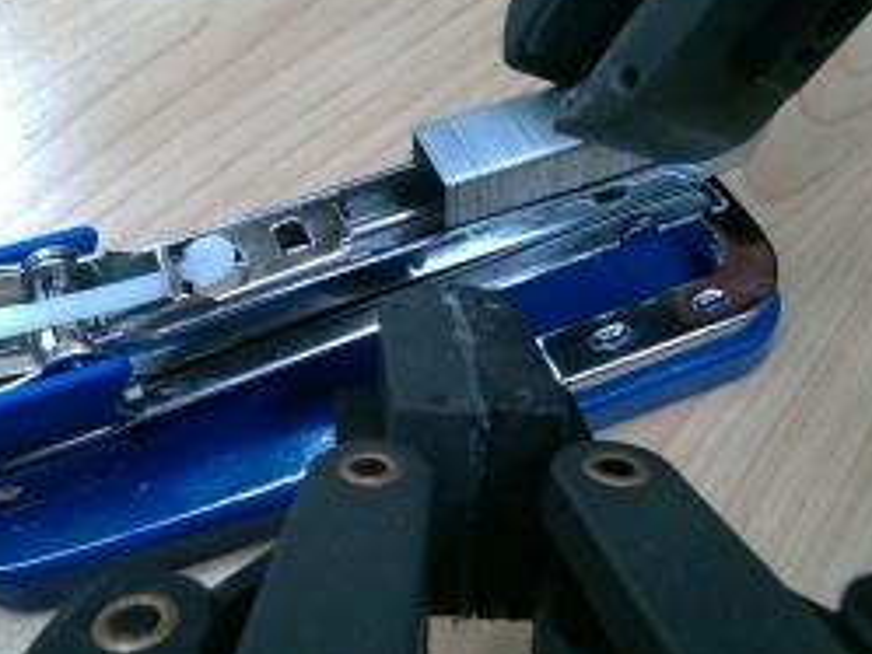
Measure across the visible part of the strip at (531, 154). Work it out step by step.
Real size ≈ 1.4 cm
Edge pixels: (514, 100), (544, 193)
Apparent size = √((544 - 514)² + (193 - 100)²) = 98 px
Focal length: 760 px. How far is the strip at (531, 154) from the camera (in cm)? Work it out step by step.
Distance from the camera = focal length × real size / apparent size = 760 × 1.4 / 98 = 10.9 cm
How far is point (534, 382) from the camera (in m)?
0.073
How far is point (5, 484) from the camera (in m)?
0.100
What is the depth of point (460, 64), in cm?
17.5
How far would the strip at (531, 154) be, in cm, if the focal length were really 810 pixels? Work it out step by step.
Distance from the camera = focal length × real size / apparent size = 810 × 1.4 / 98 = 11.6 cm
